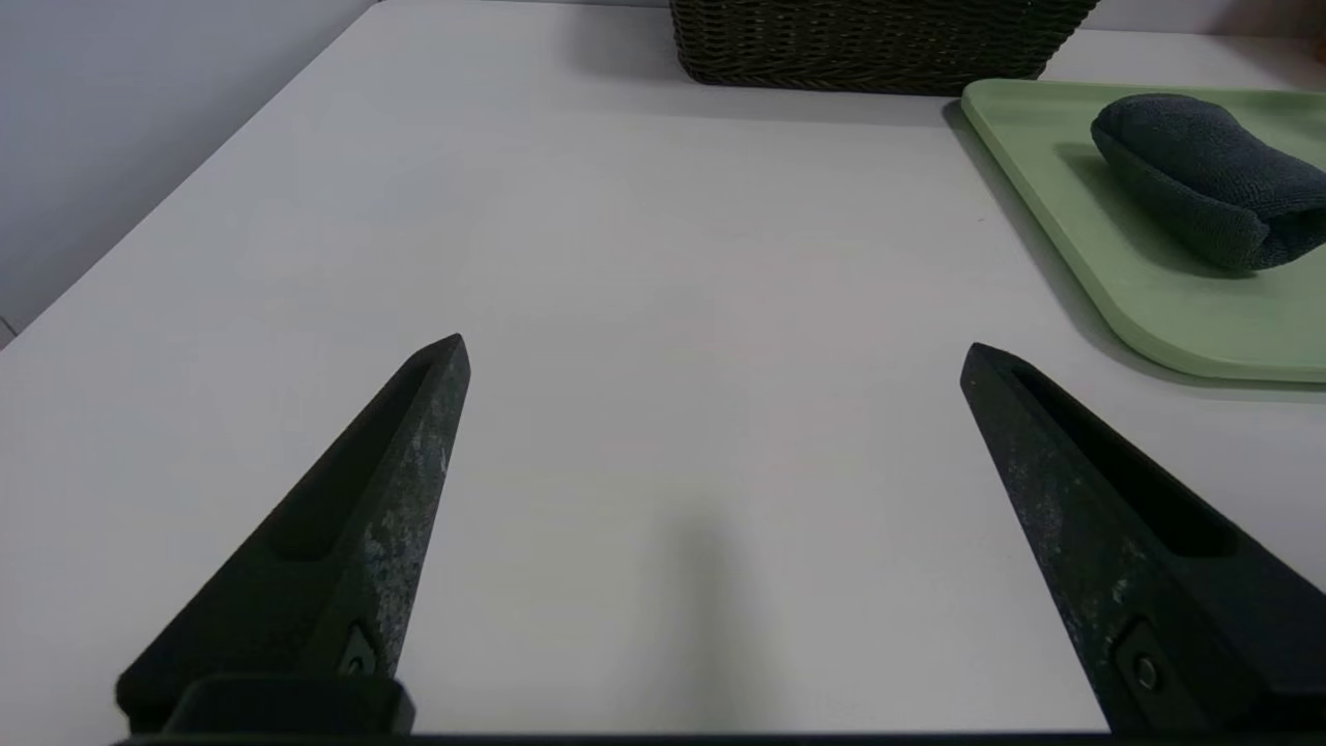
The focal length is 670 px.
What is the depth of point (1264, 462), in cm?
22.3
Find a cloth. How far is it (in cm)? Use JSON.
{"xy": [1207, 191], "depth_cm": 29.0}
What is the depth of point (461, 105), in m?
0.41
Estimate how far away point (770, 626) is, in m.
0.18
